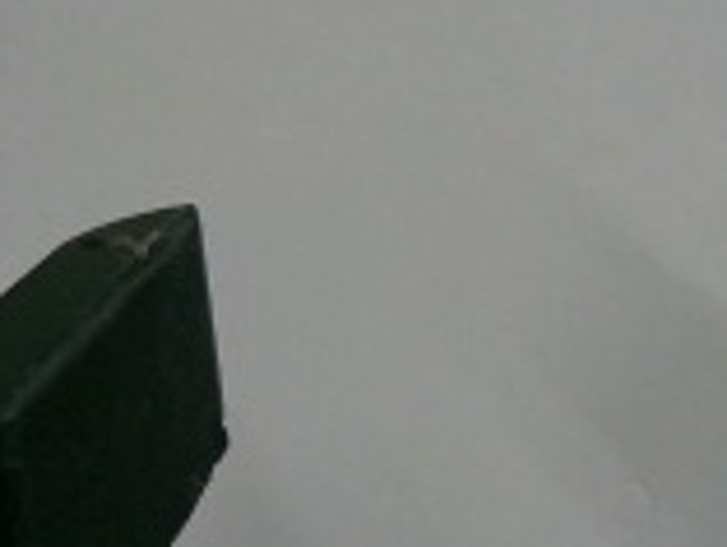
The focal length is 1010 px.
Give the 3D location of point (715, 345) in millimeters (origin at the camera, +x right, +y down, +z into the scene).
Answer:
(54, 11, 147)

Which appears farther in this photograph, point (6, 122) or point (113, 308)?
point (6, 122)

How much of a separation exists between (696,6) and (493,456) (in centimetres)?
9.4

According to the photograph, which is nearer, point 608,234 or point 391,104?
point 608,234

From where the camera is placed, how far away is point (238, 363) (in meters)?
0.187

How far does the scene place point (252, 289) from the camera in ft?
0.639

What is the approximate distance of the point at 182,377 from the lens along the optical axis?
0.097 m

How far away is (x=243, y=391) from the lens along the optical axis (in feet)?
0.602

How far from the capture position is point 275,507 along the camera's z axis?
0.168m

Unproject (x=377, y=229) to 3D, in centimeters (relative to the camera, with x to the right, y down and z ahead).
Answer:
(0.3, -0.8, 18.9)

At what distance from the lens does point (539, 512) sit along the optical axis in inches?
5.80

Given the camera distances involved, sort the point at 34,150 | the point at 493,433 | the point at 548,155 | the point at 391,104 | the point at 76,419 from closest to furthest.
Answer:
the point at 76,419 → the point at 493,433 → the point at 548,155 → the point at 391,104 → the point at 34,150

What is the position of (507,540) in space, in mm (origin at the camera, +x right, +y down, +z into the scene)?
(21, 39, 147)

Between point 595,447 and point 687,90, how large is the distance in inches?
2.70

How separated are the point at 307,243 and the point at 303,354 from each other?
24mm

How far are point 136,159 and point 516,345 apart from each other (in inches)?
4.11

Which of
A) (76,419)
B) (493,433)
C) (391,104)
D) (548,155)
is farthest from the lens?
(391,104)

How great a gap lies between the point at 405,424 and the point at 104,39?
140mm

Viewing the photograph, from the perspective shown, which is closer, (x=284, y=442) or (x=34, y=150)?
(x=284, y=442)

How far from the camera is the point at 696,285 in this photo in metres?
0.154

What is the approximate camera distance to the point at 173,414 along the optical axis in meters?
0.094

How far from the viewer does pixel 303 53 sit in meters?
0.224

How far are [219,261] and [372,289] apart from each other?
36mm
